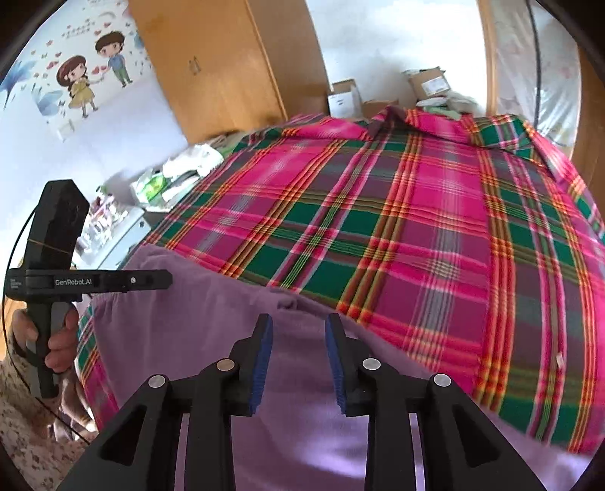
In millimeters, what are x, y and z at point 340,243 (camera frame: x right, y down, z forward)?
(39, -17, 237)

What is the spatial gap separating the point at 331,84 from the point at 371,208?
4.450 ft

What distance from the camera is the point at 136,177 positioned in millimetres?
1075

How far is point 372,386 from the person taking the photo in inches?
2.69

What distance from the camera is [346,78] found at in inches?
42.05

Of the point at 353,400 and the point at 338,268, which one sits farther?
the point at 338,268

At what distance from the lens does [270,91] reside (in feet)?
2.67

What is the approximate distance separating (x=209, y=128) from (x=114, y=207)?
2.256 feet

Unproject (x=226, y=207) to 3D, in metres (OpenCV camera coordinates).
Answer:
(-0.114, -0.079, 0.337)

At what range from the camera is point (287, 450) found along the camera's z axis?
110mm

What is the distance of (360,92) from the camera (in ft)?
3.65

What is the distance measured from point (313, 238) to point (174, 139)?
4.879 feet

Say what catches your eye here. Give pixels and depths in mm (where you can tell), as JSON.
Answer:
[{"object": "wardrobe", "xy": [227, 64]}, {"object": "cartoon sticker", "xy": [95, 68]}, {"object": "plaid cover", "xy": [397, 233], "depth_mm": 224}]

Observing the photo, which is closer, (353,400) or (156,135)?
(353,400)

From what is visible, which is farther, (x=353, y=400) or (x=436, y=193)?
(x=436, y=193)

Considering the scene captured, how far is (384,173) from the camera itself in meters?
0.29

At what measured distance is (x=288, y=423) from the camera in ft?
0.38

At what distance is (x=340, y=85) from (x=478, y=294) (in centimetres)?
143.0
